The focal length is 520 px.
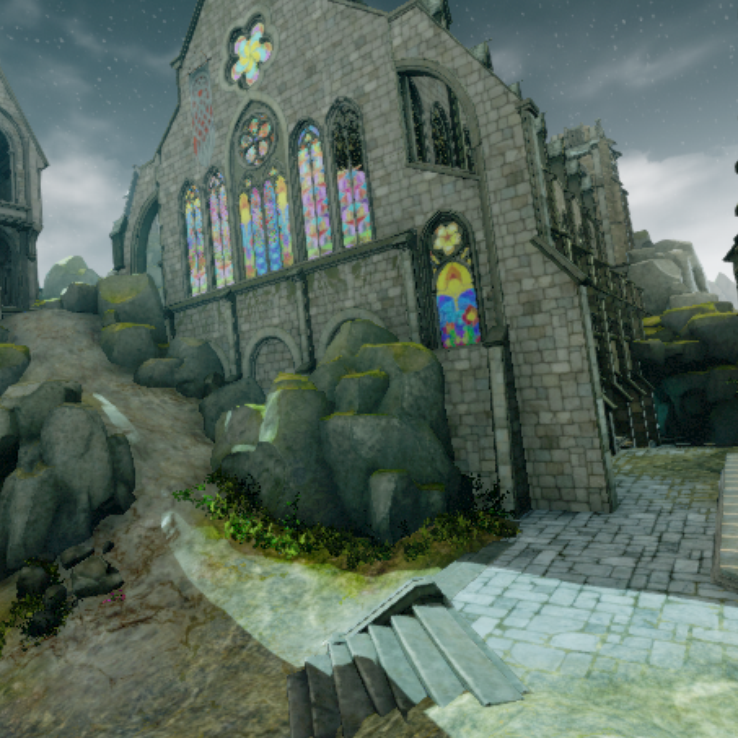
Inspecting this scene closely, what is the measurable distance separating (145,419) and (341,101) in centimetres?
1632

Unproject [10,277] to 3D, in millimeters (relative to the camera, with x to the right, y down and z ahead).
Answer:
(-22844, -5855, 31501)

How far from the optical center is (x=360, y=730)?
8277mm

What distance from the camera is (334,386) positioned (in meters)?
19.5

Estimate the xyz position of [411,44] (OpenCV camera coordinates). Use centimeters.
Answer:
(169, -1318, 2076)

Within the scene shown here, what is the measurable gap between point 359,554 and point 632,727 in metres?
10.1

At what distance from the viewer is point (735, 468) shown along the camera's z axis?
21.0 meters

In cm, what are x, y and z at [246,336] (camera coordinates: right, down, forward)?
(-627, -172, 2619)

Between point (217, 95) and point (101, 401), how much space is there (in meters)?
17.7

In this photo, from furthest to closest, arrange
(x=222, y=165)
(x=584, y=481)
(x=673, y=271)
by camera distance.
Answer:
(x=673, y=271) → (x=222, y=165) → (x=584, y=481)

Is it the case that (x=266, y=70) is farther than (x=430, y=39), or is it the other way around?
(x=266, y=70)

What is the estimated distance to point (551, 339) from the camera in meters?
18.2

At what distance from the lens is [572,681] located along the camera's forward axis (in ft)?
27.0

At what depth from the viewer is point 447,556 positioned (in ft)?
48.2

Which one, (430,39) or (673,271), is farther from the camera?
(673,271)

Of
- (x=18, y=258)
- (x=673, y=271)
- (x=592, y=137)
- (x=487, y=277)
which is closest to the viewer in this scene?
(x=487, y=277)

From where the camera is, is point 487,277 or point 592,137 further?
point 592,137

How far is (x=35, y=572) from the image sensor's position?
555 inches

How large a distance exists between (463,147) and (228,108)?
12.6 m

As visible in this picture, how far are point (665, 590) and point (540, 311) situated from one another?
31.7 feet

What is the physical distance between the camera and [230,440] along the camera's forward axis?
1968 cm

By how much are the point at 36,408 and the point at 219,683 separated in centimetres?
1073

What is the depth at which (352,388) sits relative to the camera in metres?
18.3
